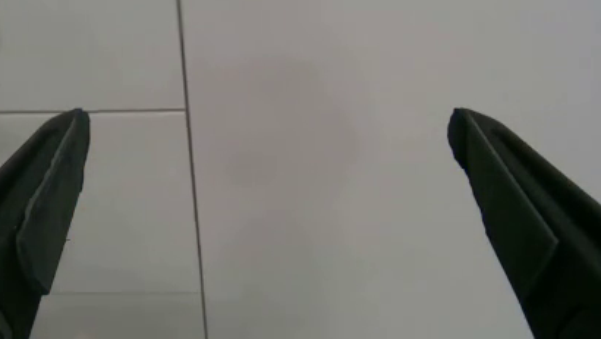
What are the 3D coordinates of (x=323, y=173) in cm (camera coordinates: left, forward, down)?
(-2.0, 46.4, 0.4)

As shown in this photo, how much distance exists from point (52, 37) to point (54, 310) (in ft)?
1.16

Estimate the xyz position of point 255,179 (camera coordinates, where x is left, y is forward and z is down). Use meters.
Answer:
(0.044, 0.458, 0.009)

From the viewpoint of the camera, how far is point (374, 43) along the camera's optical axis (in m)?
0.39

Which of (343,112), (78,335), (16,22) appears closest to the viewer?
(16,22)

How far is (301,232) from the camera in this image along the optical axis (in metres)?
0.51

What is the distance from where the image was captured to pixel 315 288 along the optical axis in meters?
0.58

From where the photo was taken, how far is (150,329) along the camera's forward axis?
0.58 m

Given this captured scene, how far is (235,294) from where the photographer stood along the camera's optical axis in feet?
1.86

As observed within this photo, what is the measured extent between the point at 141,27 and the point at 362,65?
18.0 cm

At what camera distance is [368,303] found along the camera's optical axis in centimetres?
60.9

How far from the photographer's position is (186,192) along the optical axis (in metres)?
0.45

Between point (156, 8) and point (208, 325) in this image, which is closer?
point (156, 8)

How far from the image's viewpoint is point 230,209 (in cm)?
47.7

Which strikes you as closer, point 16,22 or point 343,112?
point 16,22

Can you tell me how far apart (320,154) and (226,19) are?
157mm

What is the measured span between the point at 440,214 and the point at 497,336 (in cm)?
27.9

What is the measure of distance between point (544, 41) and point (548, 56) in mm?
15

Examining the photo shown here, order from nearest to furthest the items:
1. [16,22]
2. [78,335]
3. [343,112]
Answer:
[16,22], [343,112], [78,335]

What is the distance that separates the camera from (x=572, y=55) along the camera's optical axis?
420 mm

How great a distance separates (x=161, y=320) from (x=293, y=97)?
33.9cm

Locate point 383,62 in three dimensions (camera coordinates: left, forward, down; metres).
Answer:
(-0.066, 0.398, -0.088)
